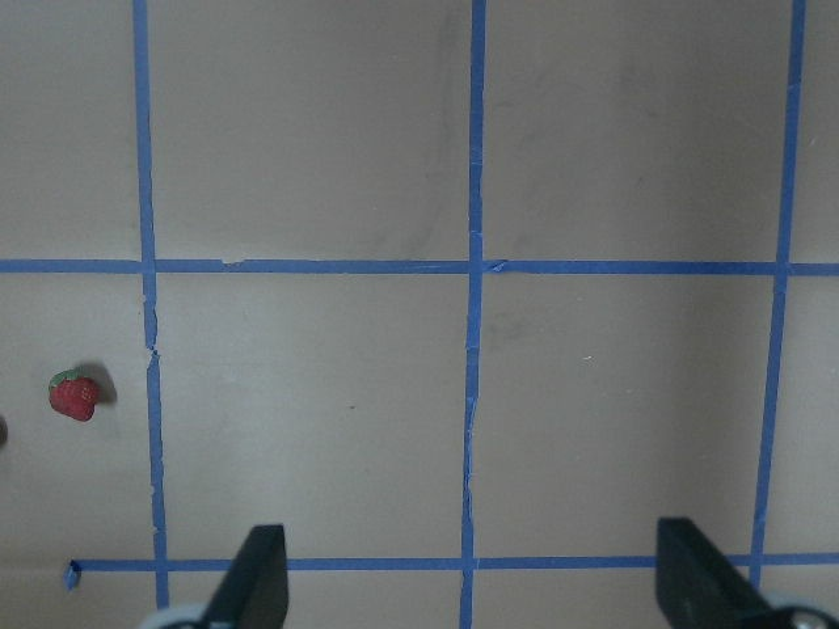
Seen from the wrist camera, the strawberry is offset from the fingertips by 26 cm to the left.
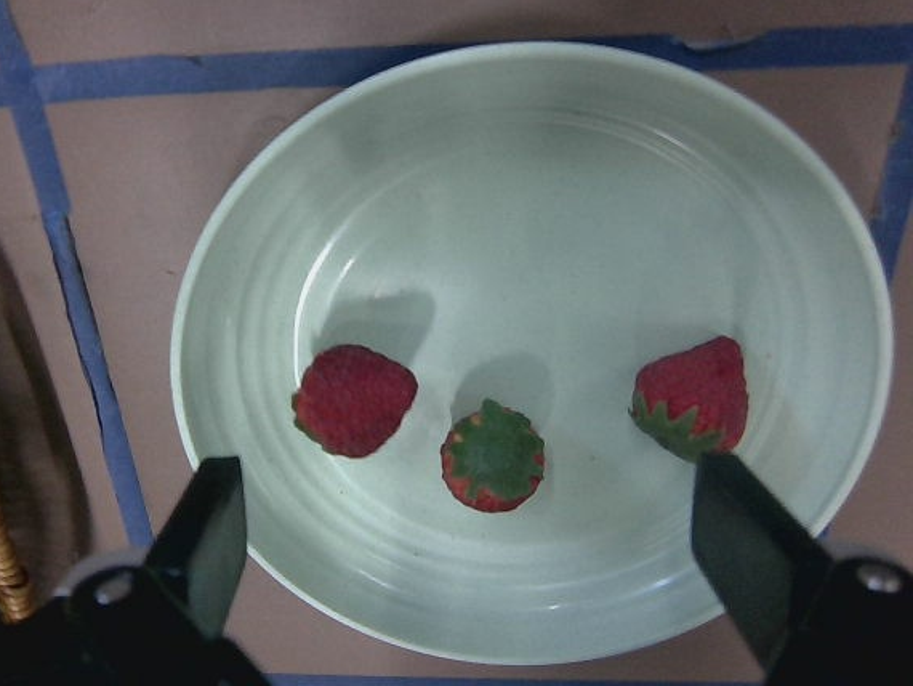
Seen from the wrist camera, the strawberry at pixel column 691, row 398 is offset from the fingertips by 6 cm to the right.
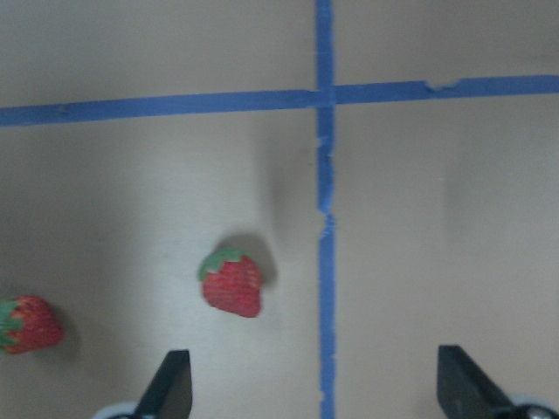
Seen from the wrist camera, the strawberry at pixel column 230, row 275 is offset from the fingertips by 4 cm to the left.
